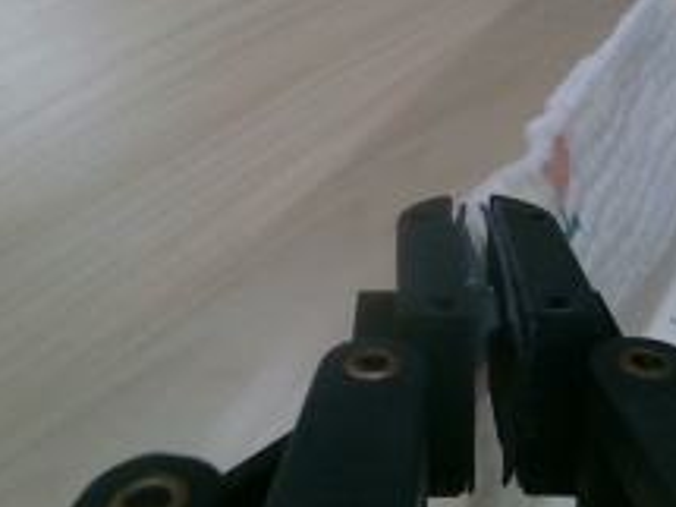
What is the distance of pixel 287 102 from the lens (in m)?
0.269

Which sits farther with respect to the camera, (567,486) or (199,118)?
(199,118)

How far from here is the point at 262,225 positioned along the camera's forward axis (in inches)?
9.24

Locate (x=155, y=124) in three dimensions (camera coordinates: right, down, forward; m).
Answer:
(-0.067, -0.048, 0.257)

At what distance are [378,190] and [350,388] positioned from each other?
7.20 inches

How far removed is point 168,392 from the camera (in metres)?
0.200

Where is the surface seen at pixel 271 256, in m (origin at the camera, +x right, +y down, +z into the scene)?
(-0.021, 0.001, 0.228)

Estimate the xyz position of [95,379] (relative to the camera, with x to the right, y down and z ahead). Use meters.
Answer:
(-0.067, 0.035, 0.200)

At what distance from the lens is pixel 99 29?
0.934 ft

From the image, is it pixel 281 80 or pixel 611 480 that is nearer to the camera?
pixel 611 480

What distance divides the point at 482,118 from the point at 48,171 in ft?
0.533

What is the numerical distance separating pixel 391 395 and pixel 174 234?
6.89 inches

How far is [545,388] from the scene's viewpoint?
0.074 metres

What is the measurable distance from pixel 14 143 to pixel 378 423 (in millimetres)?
224

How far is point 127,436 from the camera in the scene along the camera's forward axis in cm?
19.2

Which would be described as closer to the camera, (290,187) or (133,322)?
(133,322)

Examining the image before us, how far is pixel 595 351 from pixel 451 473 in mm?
22

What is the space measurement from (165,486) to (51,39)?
0.261 metres

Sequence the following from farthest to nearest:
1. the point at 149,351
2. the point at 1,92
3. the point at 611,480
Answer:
the point at 1,92, the point at 149,351, the point at 611,480

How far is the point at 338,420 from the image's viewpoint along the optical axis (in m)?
0.063

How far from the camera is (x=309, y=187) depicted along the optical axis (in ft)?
0.806

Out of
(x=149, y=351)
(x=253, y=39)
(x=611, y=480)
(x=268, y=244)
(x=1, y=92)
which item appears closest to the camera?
(x=611, y=480)

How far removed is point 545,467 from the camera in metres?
0.077
